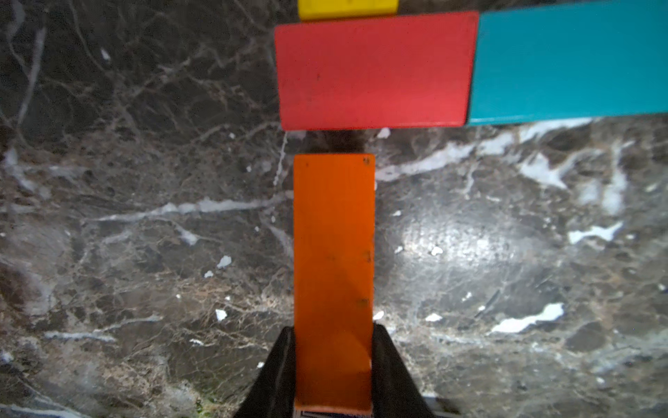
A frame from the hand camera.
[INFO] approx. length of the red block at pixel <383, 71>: 60 millimeters
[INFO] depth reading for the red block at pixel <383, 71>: 72 millimeters
